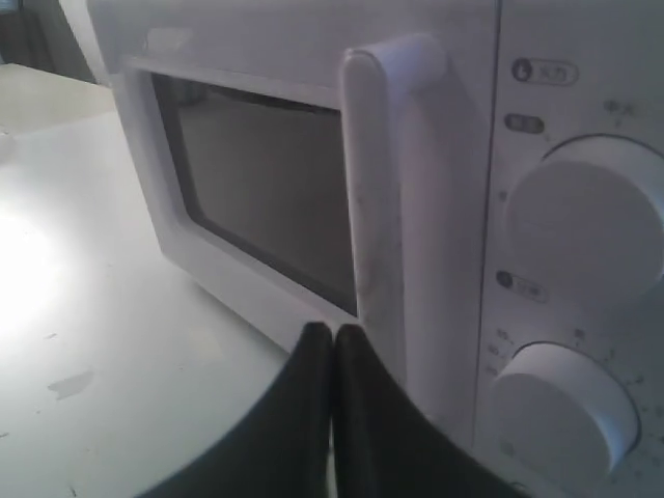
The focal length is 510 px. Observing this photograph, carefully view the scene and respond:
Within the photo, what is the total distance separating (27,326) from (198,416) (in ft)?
0.676

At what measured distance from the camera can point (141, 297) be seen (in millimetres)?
461

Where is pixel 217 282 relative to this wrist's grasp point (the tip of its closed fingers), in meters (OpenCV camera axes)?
(-0.087, 0.012, 0.273)

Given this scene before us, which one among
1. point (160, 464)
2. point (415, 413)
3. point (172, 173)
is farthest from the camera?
point (172, 173)

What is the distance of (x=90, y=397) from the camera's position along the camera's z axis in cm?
35.7

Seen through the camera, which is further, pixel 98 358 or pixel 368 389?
pixel 98 358

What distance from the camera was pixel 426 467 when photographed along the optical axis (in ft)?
0.215

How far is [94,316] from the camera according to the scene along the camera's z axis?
1.449ft

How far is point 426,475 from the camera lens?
0.208 ft

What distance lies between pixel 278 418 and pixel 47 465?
11.95 inches

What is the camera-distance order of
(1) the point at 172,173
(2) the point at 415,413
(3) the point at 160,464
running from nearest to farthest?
(2) the point at 415,413 → (3) the point at 160,464 → (1) the point at 172,173

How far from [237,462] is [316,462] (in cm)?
1.0

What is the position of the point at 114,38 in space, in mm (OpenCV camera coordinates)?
(-150, -130, 359)

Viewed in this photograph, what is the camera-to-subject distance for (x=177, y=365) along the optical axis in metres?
0.377

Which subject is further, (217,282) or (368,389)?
(217,282)

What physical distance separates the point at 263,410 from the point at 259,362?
0.297 metres

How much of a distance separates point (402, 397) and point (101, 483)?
0.275 m

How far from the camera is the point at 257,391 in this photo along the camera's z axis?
338mm

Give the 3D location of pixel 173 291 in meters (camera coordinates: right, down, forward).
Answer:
(-0.143, 0.059, 0.467)

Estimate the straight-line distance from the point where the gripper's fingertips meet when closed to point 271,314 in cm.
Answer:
22.2

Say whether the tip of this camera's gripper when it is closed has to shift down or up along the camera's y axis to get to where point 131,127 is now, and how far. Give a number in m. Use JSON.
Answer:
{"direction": "up", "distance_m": 0.108}

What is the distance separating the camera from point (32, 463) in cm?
31.1

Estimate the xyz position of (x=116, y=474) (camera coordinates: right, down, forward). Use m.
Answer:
(-0.122, 0.142, 0.295)

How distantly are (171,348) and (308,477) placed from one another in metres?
0.360

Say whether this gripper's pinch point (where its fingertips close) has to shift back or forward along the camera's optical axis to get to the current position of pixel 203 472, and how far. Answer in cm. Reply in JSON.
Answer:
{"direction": "back", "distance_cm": 5.8}

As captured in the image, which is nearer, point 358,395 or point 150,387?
point 358,395

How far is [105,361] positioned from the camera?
38.9cm
